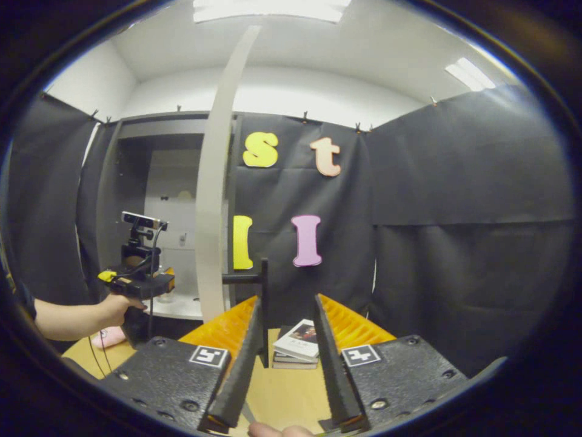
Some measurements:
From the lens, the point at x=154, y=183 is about 58.8 centimeters away.
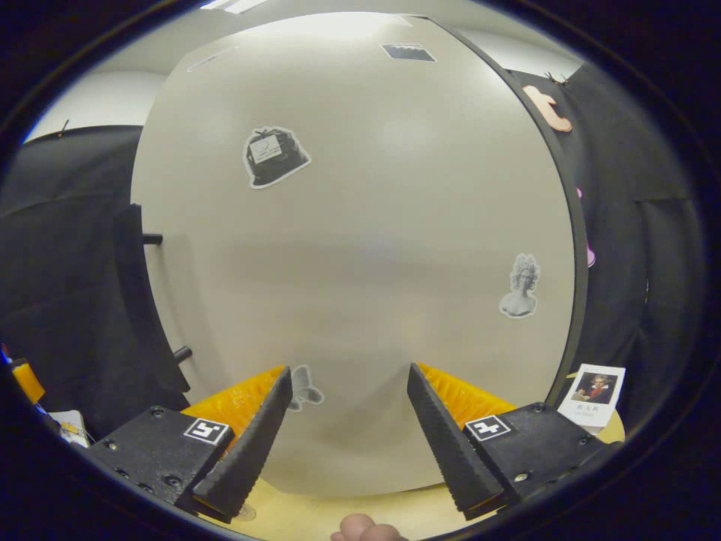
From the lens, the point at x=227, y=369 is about 15.6 centimeters away.
